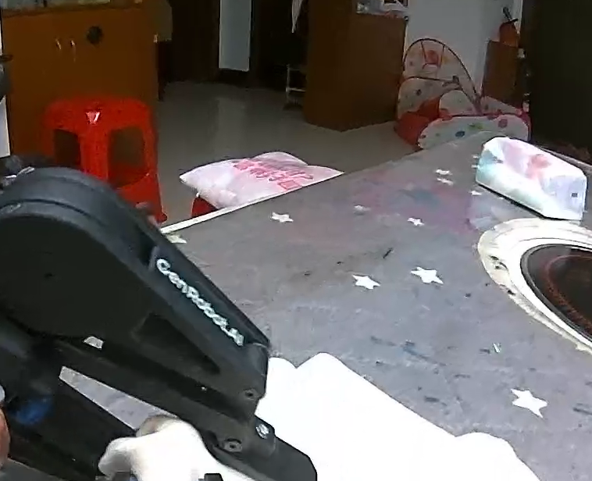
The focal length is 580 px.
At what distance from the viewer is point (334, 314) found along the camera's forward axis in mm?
373

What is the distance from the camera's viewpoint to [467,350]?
0.356 metres

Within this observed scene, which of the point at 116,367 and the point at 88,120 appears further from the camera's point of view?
the point at 88,120

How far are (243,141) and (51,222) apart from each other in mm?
3293

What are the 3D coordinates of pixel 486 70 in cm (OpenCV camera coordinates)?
(149.8, -133.1, 419.2)

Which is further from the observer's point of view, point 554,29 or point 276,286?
point 554,29

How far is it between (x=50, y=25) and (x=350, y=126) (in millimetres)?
2462

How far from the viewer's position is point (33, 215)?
11.6 centimetres

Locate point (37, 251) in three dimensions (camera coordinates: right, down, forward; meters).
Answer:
(-0.057, 0.001, 0.121)

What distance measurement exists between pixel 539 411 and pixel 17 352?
0.284m

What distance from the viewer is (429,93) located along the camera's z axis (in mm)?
4090

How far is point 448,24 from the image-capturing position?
13.299ft

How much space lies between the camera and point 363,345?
1.126 feet

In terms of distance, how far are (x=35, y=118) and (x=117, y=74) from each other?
0.421 m

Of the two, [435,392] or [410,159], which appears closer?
[435,392]

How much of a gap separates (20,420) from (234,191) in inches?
36.56

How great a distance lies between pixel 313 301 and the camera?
1.259 feet

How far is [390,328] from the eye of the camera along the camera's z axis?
0.365 m

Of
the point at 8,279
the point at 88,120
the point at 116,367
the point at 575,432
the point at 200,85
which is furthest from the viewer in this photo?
the point at 200,85

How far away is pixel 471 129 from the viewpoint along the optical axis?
11.178ft

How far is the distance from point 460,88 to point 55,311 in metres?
4.218

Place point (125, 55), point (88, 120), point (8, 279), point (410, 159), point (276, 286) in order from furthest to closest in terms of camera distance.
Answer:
1. point (125, 55)
2. point (88, 120)
3. point (410, 159)
4. point (276, 286)
5. point (8, 279)

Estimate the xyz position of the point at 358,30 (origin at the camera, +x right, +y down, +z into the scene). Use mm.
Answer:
(468, -1428, 3760)
